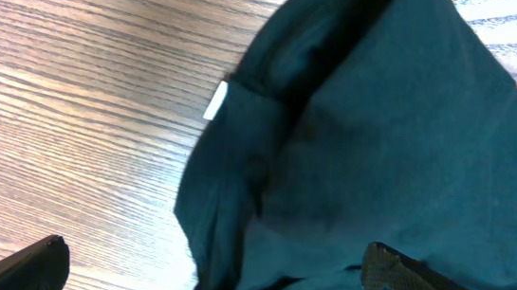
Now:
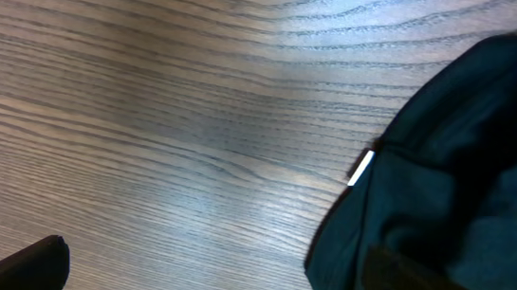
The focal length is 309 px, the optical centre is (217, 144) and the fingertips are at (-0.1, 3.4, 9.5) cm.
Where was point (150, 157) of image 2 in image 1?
[167, 138]
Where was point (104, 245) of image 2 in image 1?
[117, 225]
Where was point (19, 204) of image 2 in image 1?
[35, 180]
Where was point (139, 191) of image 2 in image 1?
[155, 172]
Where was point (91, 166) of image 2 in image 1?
[107, 144]
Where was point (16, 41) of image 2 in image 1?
[36, 13]
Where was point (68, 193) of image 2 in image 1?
[84, 172]
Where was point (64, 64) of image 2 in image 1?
[84, 39]
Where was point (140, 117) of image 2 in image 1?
[159, 96]
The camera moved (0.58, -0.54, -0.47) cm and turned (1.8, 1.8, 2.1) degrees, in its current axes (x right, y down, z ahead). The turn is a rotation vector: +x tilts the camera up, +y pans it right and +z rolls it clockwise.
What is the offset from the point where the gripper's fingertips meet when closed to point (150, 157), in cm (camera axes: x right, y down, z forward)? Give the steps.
Same point in image 1: (167, 138)
Lens distortion: small
Corrected for the turn = (167, 138) rotated by (-1.8, -1.8, -2.1) degrees = (157, 150)
Parallax in x = 157 - 150 = 7 px, too small to triangulate
Depth by eye ≈ 20.7 cm
Right of the camera = (x - centre x) · depth / focal length = (150 - 217) · 20.7 / 309 = -4.5 cm
Down from the camera = (y - centre y) · depth / focal length = (157 - 144) · 20.7 / 309 = 0.9 cm
Offset = (right, down, depth) - fingertips = (-4.5, 0.9, 20.7) - (-0.1, 3.4, 9.5) = (-4.4, -2.5, 11.2) cm
Between the fingers? no
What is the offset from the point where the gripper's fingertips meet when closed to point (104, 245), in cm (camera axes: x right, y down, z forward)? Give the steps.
Same point in image 1: (117, 225)
Lens distortion: small
Corrected for the turn = (117, 225) rotated by (-1.8, -1.8, -2.1) degrees = (108, 240)
Parallax in y = 240 - 245 = -5 px, too small to triangulate
Depth by eye ≈ 24.4 cm
Right of the camera = (x - centre x) · depth / focal length = (104 - 217) · 24.4 / 309 = -8.9 cm
Down from the camera = (y - centre y) · depth / focal length = (245 - 144) · 24.4 / 309 = 8.0 cm
Offset = (right, down, depth) - fingertips = (-8.9, 8.0, 24.4) - (-0.1, 3.4, 9.5) = (-8.8, 4.6, 14.9) cm
Between the fingers? no
